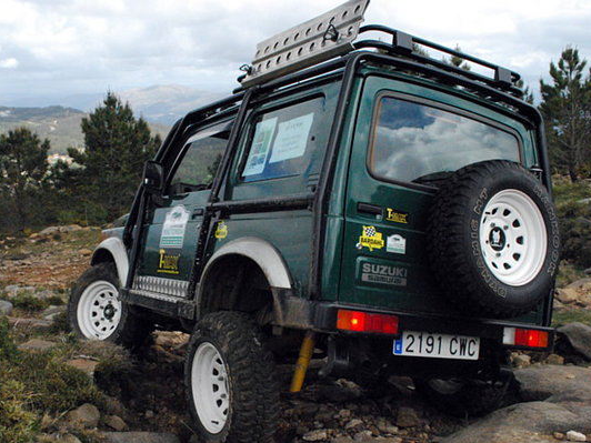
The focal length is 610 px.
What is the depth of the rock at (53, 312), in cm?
829.7
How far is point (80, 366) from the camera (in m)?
4.625
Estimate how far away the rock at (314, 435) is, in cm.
389.6
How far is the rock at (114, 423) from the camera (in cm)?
403.9
